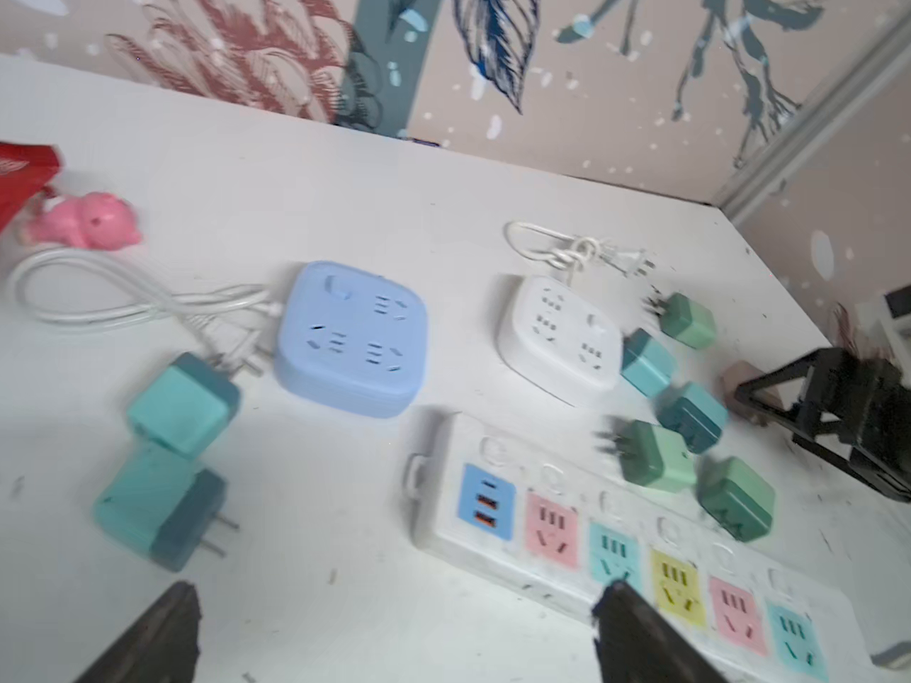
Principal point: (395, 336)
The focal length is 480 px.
**Question:** With x right, y up, z backward as the camera axes, give the position of the power strip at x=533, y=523 relative to the gripper's fingertips in cm.
**Answer:** (8.1, -5.4, -18.5)

**Question:** What would the camera-frame (x right, y up, z backward) coordinates of the teal plug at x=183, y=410 be, in cm, if you shifted the origin to the gripper's fingertips?
**Answer:** (-11.1, 1.2, -15.7)

